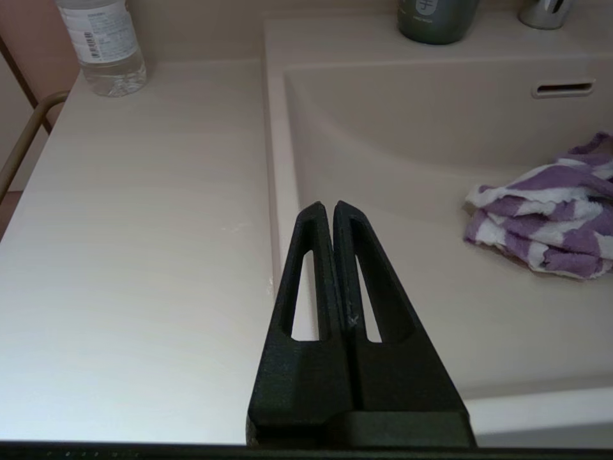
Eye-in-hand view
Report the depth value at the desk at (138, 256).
It's roughly 13 inches from the lens.
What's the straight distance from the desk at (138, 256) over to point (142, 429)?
I get 5 inches.
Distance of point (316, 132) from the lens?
Looks like 17 inches.
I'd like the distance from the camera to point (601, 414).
About 8 inches.
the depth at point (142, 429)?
Maybe 10 inches.
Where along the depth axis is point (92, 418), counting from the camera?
10 inches.
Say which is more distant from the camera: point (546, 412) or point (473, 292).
Point (473, 292), I'd say.
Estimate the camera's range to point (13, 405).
The depth is 10 inches.
